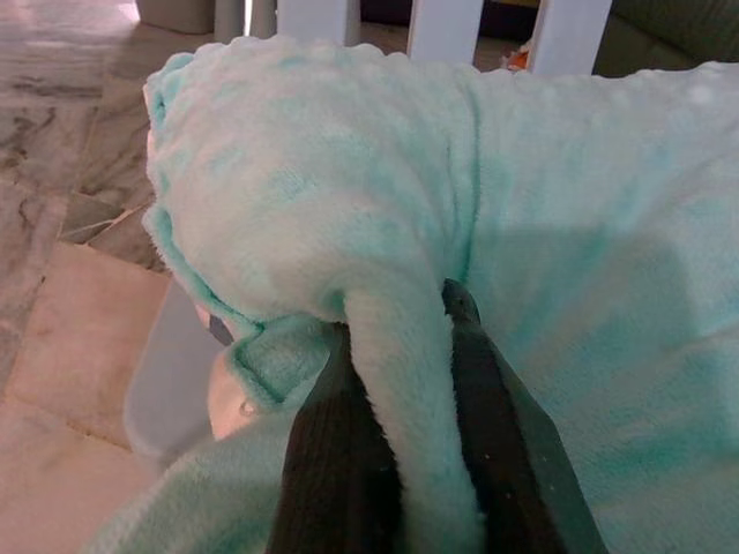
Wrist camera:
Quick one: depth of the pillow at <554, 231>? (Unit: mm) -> 117 mm
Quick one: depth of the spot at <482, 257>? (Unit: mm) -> 113 mm
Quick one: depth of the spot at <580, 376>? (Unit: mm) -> 92 mm
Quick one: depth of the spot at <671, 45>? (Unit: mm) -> 992 mm
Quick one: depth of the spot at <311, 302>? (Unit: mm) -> 76 mm
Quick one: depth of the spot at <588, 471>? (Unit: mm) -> 80 mm
